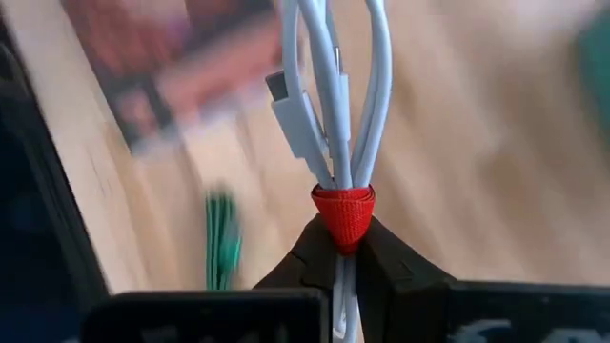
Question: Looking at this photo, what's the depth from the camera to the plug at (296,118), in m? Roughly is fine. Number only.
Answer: 0.09

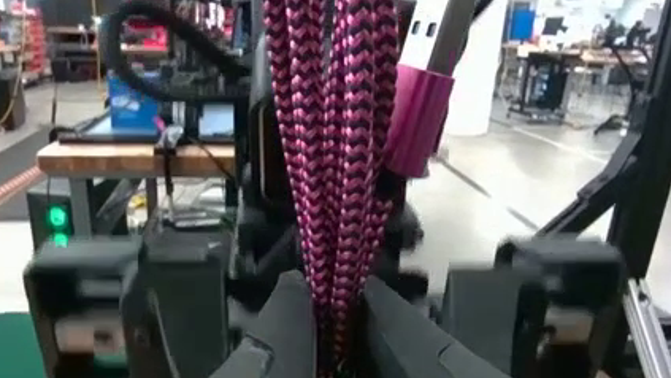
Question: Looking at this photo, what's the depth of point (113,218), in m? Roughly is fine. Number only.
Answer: 1.86

